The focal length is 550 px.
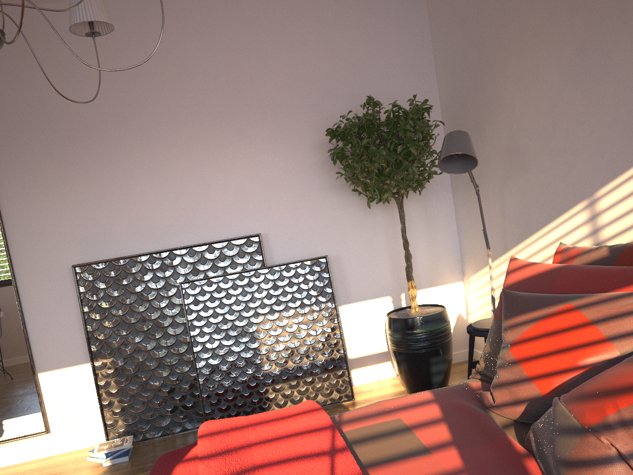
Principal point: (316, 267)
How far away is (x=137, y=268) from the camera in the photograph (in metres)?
3.65

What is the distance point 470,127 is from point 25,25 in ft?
9.74

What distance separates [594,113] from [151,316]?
112 inches

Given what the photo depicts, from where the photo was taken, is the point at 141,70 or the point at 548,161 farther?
the point at 141,70

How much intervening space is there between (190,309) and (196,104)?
1.40 metres

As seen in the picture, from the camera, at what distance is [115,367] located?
3626mm

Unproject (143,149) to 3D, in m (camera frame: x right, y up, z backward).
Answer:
(-1.16, 0.79, -3.68)

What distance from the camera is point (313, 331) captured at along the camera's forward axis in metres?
3.78

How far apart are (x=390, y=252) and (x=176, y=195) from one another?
5.25 feet

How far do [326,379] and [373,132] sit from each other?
168 centimetres

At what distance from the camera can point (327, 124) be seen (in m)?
3.92

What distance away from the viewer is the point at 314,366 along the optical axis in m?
3.77

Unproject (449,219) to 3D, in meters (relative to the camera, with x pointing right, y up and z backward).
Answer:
(1.01, 0.36, -4.16)

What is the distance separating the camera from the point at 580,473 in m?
1.27

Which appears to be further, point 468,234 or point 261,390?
point 468,234

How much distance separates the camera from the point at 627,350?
5.76 feet

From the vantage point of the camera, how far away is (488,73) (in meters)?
3.38

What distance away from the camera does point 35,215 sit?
11.7 ft

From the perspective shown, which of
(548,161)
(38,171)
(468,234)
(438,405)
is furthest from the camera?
(468,234)

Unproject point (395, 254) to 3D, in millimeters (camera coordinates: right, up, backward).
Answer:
(595, 98, -4097)

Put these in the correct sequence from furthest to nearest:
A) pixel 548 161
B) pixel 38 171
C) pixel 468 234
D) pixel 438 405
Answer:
pixel 468 234
pixel 38 171
pixel 548 161
pixel 438 405

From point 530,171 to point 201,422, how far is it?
2644 mm
